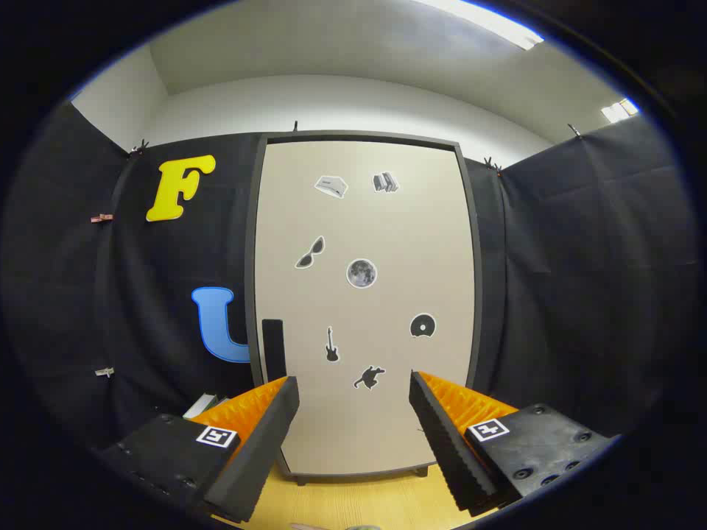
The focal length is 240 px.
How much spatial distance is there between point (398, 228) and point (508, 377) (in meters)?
1.209

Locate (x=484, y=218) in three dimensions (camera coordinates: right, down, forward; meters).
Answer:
(0.654, -0.269, 1.062)

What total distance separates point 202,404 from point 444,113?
1.864 m

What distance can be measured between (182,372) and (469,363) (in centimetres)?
93.8

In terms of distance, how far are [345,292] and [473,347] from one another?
0.258 meters

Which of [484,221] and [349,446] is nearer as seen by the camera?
[349,446]

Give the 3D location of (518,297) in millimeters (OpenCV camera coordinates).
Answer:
(834, 179, 1003)

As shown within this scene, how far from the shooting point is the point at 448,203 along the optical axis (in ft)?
1.297

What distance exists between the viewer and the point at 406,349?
1.180 feet

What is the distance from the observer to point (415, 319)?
366mm

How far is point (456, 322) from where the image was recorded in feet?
1.224

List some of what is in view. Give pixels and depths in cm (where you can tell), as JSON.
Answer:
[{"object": "black vertical handle", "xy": [273, 348], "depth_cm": 34.0}, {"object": "light wooden tabletop", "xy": [359, 504]}]

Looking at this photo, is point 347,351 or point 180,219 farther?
point 180,219

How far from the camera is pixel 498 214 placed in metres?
1.078

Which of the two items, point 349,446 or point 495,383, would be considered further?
point 495,383

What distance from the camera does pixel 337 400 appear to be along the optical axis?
341 millimetres

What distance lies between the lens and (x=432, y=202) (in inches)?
15.43

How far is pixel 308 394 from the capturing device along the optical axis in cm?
33.8
